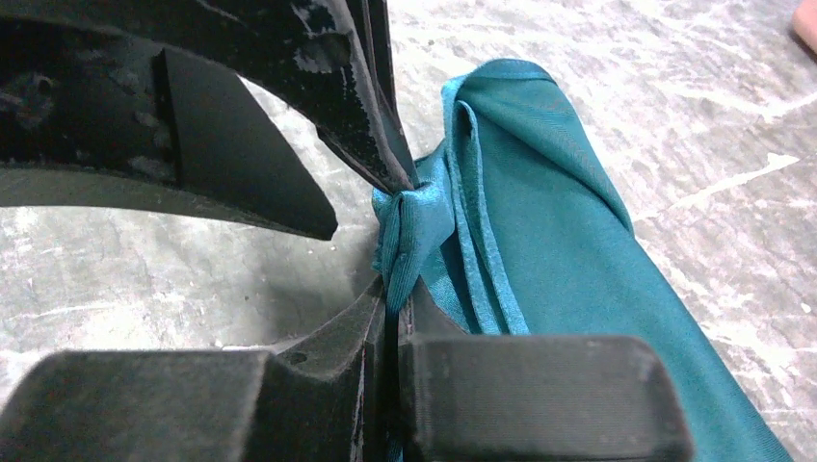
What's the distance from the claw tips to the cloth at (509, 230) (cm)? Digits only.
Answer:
5.7
